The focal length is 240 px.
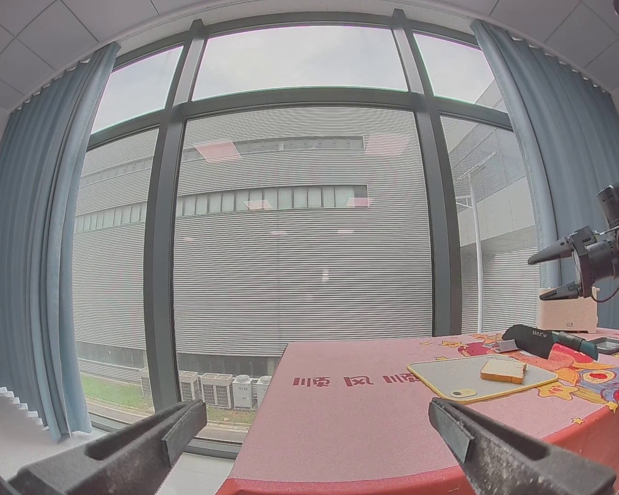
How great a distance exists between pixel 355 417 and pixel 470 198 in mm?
1319

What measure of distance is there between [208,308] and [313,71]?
153.8 cm

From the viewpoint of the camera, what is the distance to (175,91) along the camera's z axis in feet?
3.996

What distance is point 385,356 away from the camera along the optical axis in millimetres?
514

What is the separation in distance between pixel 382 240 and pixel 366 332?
18.28 inches

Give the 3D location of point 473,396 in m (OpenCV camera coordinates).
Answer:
(0.244, 0.209, 0.264)

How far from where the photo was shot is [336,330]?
1.110 metres

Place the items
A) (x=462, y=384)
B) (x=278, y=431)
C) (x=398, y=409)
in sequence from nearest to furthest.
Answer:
(x=278, y=431)
(x=398, y=409)
(x=462, y=384)

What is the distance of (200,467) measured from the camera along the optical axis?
0.864 metres

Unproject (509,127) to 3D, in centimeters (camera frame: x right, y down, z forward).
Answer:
(128.7, -83.9, 123.3)

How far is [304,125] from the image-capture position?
129.8 cm

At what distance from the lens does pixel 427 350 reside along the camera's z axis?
542 millimetres

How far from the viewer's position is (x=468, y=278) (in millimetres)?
1083

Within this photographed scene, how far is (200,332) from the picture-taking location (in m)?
1.131

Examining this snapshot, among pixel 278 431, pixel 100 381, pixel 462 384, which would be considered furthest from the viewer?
pixel 100 381

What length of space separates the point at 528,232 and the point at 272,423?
63.48 inches

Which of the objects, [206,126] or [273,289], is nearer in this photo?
[273,289]

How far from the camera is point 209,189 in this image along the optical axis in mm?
1257

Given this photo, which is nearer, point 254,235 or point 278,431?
point 278,431

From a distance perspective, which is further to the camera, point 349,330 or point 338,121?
point 338,121

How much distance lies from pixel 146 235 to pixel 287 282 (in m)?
0.753

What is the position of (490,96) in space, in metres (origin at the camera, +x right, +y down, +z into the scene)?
(1.197, -1.071, 1.277)

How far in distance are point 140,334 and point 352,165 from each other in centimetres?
146.5
